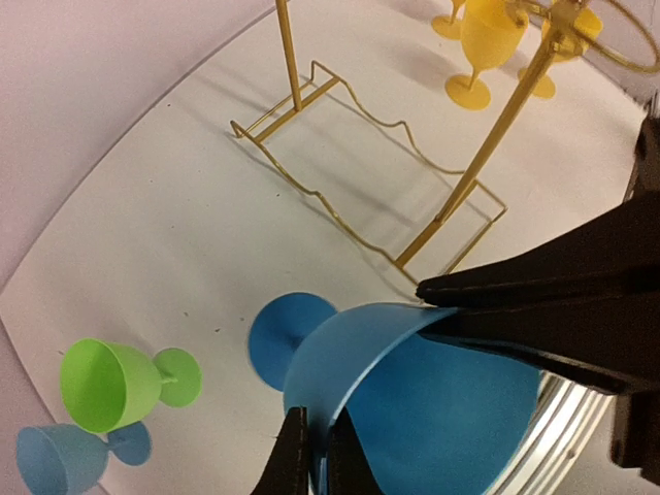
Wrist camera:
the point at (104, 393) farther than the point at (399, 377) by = 0.108 metres
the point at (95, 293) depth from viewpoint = 0.434 metres
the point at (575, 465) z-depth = 0.304 metres
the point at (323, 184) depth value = 0.454 metres
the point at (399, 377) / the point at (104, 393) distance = 0.279 metres
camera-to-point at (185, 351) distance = 0.402 metres
